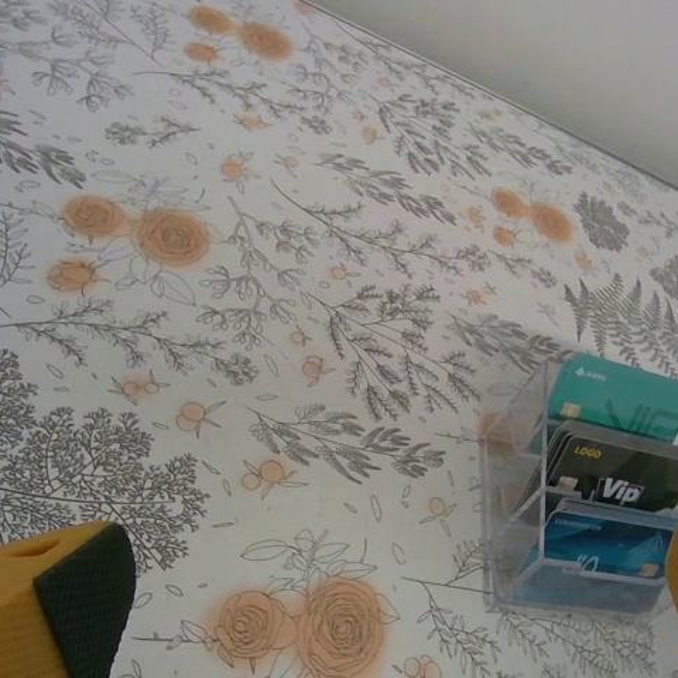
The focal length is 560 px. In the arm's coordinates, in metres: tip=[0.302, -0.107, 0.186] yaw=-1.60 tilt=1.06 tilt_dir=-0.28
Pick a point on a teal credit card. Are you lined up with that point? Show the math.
Teal credit card: at (601, 391)
Where the gripper would land, going straight down: (229, 631)
Gap right in the image ≈ 0.168 m
Gap up in the image ≈ 0.113 m
Image right, in the arm's axes = (cos(yaw), sin(yaw)) = (cos(-1.60), sin(-1.60)) = (-0.029, -1.000)
Image up, in the arm's axes = (-sin(yaw), cos(yaw)) = (1.000, -0.029)
Move = gap right × image right + gap up × image up = 0.168 × (-0.029, -1.000) + 0.113 × (1.000, -0.029) = (0.108, -0.171) m
Goal = tip + move = (0.302, -0.107) + (0.108, -0.171) = (0.410, -0.278) m
Distance to move = √(0.108² + (-0.171)²) = 0.202 m
Lined up (within 0.02 m)? 0.202 ≥ 0.02, so no
